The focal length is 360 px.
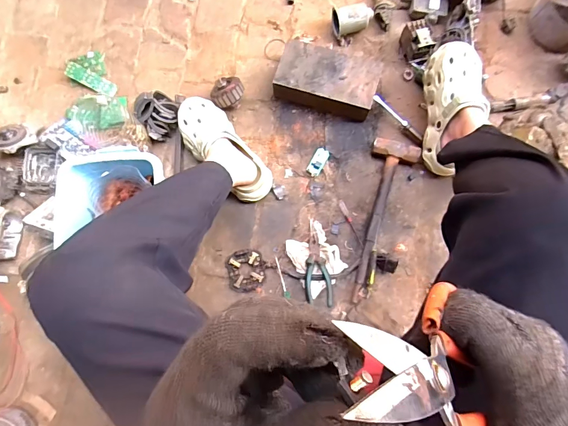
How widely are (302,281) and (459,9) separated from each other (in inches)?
27.34

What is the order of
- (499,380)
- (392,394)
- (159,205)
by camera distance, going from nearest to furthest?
(392,394) → (499,380) → (159,205)

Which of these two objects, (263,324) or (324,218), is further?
(324,218)

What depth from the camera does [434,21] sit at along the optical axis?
31.82 inches

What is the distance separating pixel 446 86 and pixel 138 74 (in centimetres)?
68.4

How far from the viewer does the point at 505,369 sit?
0.19m

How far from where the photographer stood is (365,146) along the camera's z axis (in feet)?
2.64

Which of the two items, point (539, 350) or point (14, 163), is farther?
point (14, 163)

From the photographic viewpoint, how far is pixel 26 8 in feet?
2.86

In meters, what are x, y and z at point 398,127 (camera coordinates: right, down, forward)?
(0.257, -0.190, 0.805)

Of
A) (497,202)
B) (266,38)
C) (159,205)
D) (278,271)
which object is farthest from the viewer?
(266,38)

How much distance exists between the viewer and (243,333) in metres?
0.13

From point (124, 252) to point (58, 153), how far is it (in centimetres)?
52.3

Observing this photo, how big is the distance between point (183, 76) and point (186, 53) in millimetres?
55

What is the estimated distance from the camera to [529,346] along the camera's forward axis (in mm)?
189

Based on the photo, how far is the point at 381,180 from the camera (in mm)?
780

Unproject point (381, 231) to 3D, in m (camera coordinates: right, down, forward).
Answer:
(0.211, 0.042, 0.782)

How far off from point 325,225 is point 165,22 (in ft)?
2.03

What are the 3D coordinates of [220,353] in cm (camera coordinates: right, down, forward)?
(-2.4, 5.2, 13.2)

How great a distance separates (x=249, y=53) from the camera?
845mm

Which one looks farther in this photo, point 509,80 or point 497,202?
point 509,80

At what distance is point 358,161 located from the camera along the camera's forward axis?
801mm

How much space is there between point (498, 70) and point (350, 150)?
0.37 metres
